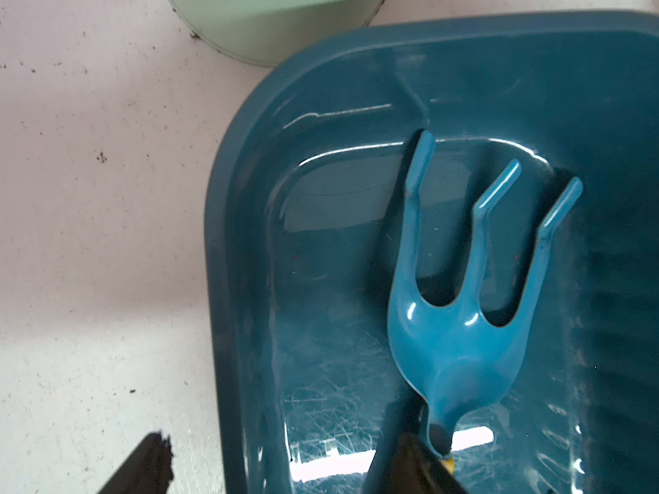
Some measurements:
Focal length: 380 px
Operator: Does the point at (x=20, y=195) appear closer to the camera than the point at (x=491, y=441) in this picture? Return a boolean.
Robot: True
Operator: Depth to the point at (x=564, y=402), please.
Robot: About 183 millimeters
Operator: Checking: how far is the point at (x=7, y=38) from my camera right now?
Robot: About 137 millimeters
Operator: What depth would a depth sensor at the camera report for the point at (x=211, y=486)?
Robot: About 156 millimeters
